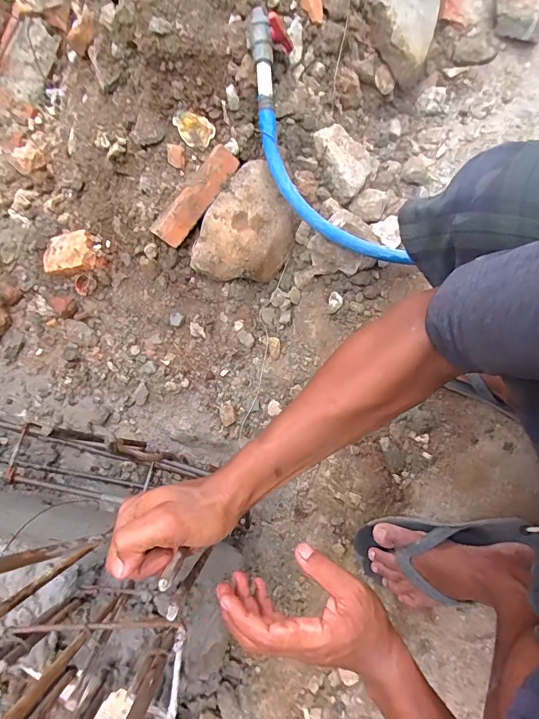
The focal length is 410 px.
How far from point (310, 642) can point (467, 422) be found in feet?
1.409

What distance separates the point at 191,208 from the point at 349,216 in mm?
263

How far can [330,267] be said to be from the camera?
0.706 metres

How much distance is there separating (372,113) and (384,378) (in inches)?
26.18

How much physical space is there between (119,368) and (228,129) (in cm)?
45.9

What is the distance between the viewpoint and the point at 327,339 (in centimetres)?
70.0

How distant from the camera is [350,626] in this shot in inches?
13.96

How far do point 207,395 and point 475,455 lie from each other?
457 millimetres

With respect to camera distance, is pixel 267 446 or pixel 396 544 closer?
pixel 267 446

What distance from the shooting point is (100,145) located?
2.451ft

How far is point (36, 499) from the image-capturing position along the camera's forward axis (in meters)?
0.655

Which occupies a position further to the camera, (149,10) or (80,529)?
(149,10)

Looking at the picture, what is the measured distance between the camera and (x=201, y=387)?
754mm

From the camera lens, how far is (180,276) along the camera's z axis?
2.475 feet

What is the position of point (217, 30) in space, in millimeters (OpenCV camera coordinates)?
(-82, -520, 642)

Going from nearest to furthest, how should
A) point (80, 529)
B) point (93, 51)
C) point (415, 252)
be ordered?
1. point (415, 252)
2. point (80, 529)
3. point (93, 51)

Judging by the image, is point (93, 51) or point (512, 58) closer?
point (93, 51)

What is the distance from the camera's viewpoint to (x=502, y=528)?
565 millimetres

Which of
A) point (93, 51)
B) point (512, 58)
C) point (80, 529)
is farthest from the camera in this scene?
point (512, 58)

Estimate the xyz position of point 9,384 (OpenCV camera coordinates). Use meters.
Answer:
(-0.507, 0.050, 0.791)

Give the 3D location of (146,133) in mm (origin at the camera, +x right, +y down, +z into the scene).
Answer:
(-206, -380, 682)

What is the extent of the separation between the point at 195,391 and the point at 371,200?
468 mm

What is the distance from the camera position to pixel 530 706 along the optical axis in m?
0.279
